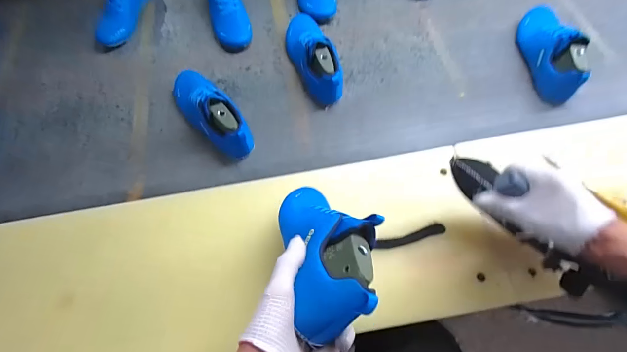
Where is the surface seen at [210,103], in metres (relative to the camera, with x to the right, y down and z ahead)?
(-0.196, -0.139, 0.621)

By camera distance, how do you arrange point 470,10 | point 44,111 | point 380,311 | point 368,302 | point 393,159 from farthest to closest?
point 470,10 → point 44,111 → point 393,159 → point 380,311 → point 368,302

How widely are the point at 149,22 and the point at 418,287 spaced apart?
0.935 m

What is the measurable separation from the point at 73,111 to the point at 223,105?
401mm

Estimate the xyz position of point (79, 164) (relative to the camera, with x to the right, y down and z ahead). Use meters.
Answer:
(-0.492, -0.024, 0.688)

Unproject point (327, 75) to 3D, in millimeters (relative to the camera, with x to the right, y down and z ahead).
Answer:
(28, -201, 651)

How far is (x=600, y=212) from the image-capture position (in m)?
0.512

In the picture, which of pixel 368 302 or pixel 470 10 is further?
pixel 470 10

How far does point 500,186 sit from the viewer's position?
38.5 centimetres

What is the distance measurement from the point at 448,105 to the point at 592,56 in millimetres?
419

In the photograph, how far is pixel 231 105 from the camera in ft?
2.102

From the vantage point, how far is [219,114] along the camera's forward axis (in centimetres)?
61.7

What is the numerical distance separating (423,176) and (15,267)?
682 mm

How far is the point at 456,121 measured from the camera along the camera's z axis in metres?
0.662

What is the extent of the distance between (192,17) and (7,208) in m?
0.627

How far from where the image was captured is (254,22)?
2.806 feet

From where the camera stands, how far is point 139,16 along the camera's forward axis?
0.893 meters

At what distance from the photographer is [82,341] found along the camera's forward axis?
0.559 metres

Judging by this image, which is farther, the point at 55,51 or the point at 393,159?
the point at 55,51

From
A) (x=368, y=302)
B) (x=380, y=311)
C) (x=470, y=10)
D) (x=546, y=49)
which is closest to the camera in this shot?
(x=368, y=302)

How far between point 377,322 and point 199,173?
420 millimetres

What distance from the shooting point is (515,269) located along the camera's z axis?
18.89 inches

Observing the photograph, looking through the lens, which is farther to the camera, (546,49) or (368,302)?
(546,49)
